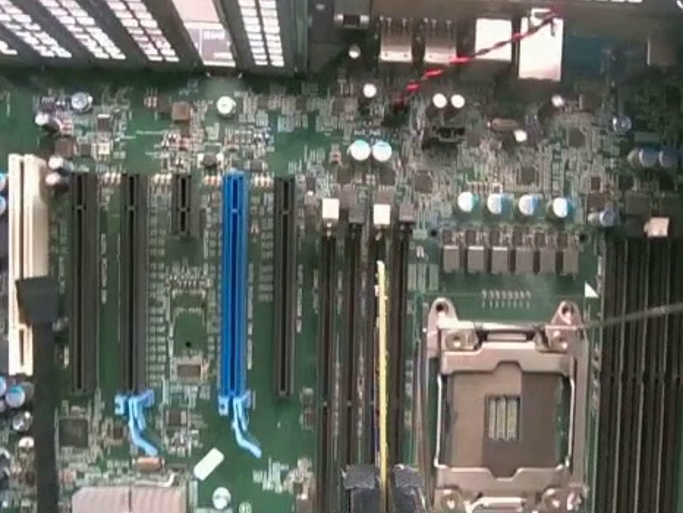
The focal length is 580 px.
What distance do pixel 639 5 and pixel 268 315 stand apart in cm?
18.7

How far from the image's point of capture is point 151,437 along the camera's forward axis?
24.1 centimetres

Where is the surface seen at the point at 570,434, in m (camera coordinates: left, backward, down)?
(-0.099, -0.243, 0.077)

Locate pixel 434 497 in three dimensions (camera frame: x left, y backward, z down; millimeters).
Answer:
(-40, -240, 103)

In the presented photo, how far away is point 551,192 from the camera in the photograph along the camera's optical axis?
25.1 centimetres

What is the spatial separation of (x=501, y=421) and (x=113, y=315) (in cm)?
17.1

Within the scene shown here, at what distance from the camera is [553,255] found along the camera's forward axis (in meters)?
0.243

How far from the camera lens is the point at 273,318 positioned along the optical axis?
0.237 m

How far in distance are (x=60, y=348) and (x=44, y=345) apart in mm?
16

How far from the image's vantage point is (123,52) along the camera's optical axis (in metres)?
0.223

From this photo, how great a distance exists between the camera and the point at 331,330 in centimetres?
24.1

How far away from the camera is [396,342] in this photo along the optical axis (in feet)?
0.801

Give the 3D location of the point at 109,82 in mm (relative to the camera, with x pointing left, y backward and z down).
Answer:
(95, -243, -71)

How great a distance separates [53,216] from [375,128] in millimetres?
138

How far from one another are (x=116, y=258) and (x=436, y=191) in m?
0.137

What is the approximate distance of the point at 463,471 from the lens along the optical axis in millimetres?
241

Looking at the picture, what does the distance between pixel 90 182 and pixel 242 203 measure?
2.41 inches

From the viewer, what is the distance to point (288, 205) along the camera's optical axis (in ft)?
0.779

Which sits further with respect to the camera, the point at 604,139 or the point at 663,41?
the point at 604,139
